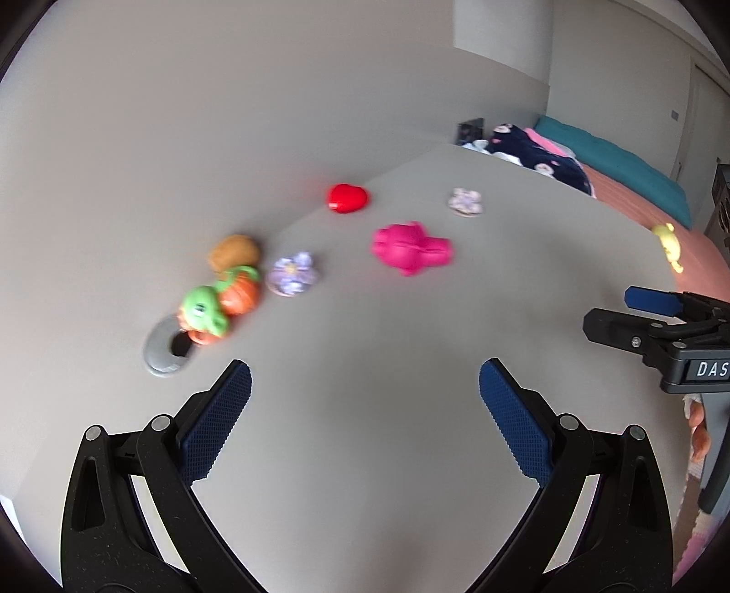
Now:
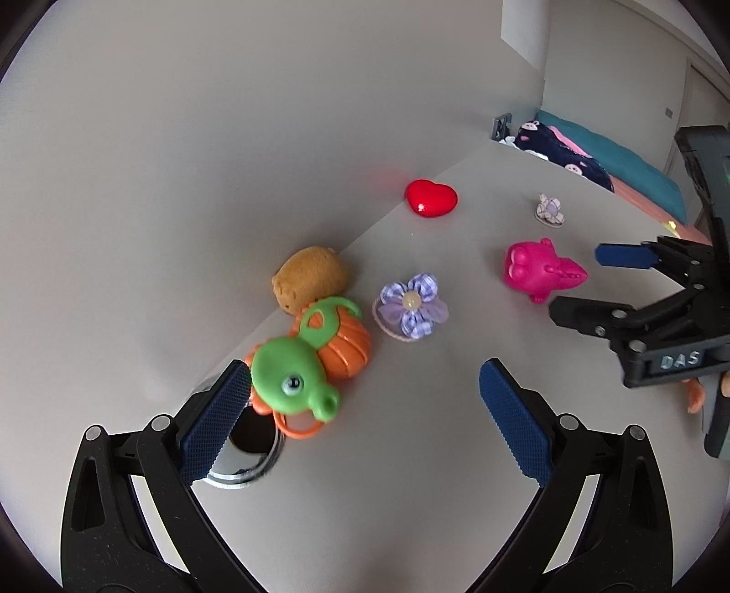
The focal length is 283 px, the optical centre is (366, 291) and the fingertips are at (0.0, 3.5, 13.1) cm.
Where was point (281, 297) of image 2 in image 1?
[213, 265]
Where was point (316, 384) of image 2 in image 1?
[212, 312]
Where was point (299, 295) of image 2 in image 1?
[222, 264]
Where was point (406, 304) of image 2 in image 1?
[287, 271]
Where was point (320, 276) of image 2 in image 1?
[236, 253]
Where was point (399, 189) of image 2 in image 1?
[323, 192]
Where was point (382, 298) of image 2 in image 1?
[273, 267]
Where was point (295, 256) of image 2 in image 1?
[224, 240]
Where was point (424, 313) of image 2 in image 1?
[296, 277]
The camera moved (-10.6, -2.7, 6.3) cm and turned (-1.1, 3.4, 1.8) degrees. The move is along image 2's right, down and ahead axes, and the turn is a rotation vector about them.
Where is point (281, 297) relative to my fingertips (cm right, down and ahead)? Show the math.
Same point in image 1: (213, 265)
Lens distortion: too large to triangulate
Depth by eye ≈ 15.9 cm
Right of the camera = (x − centre x) × depth ÷ focal length = (281 − 366) × 15.9 ÷ 283 = -4.8 cm
Down from the camera = (y − centre y) × depth ÷ focal length = (297 − 291) × 15.9 ÷ 283 = 0.3 cm
Offset = (right, down, depth) − fingertips = (-4.8, 0.3, 15.9) − (0.0, 3.5, 13.1) = (-4.8, -3.2, 2.8) cm
If I closed now, would that point be between the fingertips? no
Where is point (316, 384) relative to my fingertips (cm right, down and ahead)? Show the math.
Same point in image 1: (212, 312)
Lens distortion: too large to triangulate
Depth by eye ≈ 12.2 cm
Right of the camera ≈ -2.3 cm
Down from the camera ≈ 4.2 cm
Offset = (right, down, depth) − fingertips = (-2.3, 4.2, 12.2) − (0.0, 3.5, 13.1) = (-2.3, 0.7, -0.9) cm
If I closed now, would that point be between the fingertips? maybe
